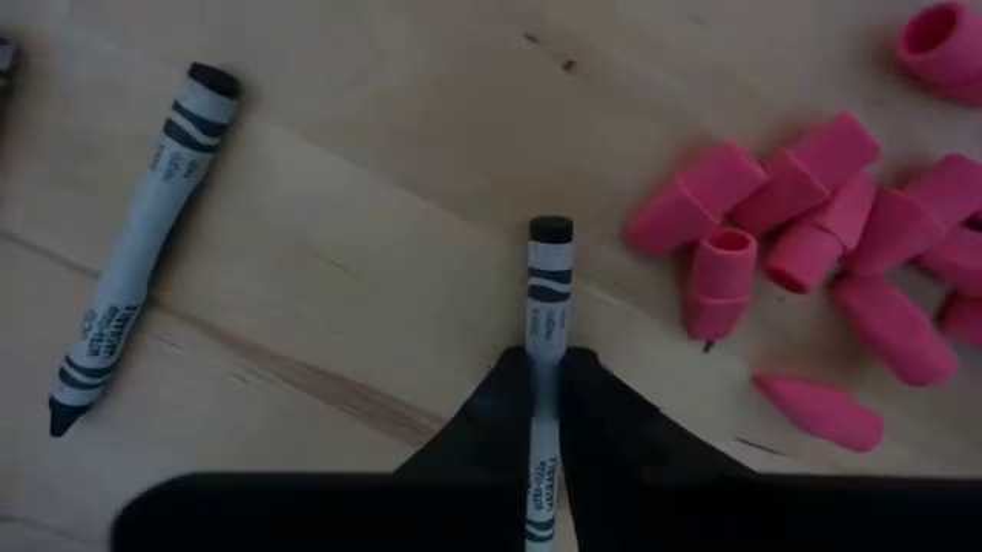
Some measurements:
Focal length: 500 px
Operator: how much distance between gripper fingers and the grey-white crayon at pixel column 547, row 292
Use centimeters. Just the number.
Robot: 2.4
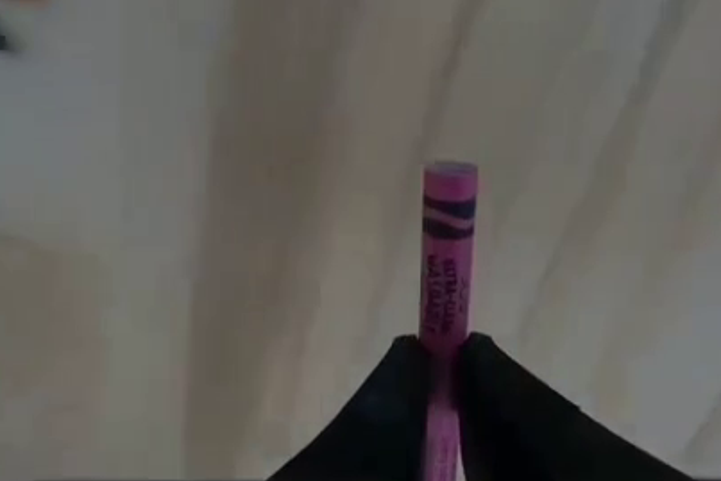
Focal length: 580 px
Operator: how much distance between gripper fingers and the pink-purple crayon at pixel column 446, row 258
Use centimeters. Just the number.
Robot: 2.5
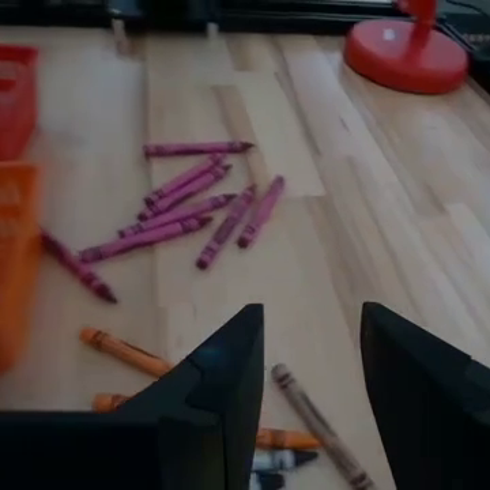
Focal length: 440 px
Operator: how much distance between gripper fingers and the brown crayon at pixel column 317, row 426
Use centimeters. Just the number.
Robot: 13.6
